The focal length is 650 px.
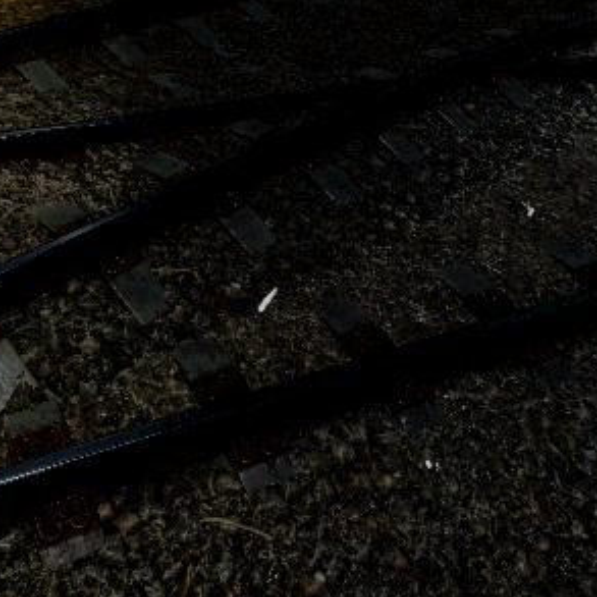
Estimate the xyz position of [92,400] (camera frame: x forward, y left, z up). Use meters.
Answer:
(2.64, 0.86, -0.41)

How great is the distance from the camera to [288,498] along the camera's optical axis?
2553 millimetres

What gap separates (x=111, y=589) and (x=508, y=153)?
12.2 feet

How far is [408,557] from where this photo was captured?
8.41ft

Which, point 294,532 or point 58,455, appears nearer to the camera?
point 58,455

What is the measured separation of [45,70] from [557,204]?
137 inches

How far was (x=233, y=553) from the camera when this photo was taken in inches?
93.7

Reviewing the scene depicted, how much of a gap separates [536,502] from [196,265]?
175 centimetres

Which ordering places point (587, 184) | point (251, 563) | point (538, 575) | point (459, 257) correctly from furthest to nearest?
point (587, 184)
point (459, 257)
point (538, 575)
point (251, 563)

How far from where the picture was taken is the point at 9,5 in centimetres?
506

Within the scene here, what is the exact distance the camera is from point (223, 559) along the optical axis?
7.74ft

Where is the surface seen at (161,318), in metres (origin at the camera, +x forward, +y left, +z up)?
(2.99, 0.65, -0.09)

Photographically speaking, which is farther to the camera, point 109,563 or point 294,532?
point 294,532

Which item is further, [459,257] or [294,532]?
[459,257]

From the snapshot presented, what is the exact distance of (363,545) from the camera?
100 inches

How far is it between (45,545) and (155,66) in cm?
347

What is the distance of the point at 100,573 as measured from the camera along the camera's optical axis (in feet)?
7.25

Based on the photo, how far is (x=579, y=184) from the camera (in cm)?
453

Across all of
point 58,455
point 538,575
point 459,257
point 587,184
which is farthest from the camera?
point 587,184

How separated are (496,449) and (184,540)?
4.44ft

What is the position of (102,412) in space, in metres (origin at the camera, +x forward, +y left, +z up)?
(2.62, 0.81, -0.45)

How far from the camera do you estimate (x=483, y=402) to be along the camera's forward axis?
10.0ft

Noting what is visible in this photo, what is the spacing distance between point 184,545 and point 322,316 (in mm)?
1276
